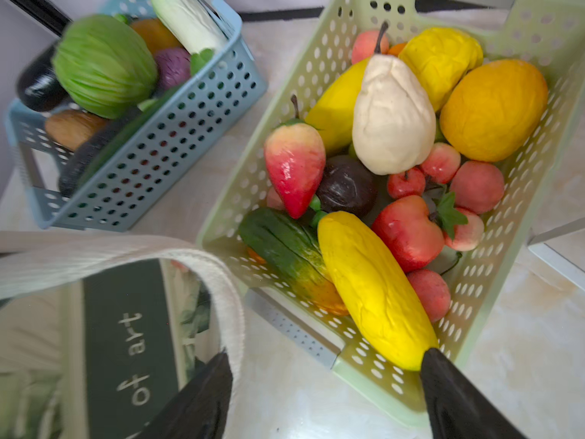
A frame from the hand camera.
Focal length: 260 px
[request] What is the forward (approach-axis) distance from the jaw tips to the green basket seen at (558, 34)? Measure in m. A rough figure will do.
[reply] Roughly 0.17 m ahead of the tips.
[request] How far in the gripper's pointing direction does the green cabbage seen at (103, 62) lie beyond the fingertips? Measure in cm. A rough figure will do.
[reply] 24 cm from the fingertips.
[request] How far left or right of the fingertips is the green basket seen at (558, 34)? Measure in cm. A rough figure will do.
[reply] 18 cm right, roughly.
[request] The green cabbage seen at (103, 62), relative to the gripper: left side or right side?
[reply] Left.
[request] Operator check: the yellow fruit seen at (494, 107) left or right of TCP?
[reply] From what I can see, right.
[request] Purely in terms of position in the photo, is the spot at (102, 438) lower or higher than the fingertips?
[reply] The spot at (102, 438) is lower in the photo.
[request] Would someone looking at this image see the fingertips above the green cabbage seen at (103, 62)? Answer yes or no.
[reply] No.
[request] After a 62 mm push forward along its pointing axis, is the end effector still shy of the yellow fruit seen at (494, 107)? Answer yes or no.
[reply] yes
